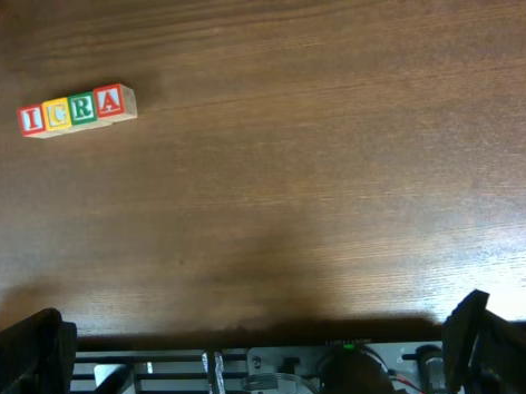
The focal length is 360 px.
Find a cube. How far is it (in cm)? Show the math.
Location: (83, 109)
Endpoints: (84, 94), (91, 128)
Apparent size = sqrt((91 - 84)^2 + (128 - 94)^2) = 35 px
True size: about 3.4 cm
Distance = focal length * true size / apparent size = 360 * 3.4 / 35 = 35.0 cm
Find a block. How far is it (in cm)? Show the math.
Location: (115, 98)
Endpoints: (98, 106), (135, 99)
Apparent size = sqrt((135 - 98)^2 + (106 - 99)^2) = 38 px
True size: about 3.8 cm
Distance = focal length * true size / apparent size = 360 * 3.8 / 38 = 36.0 cm
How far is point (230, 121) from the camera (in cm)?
37.4
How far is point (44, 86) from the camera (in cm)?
40.7
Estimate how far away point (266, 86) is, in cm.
36.4
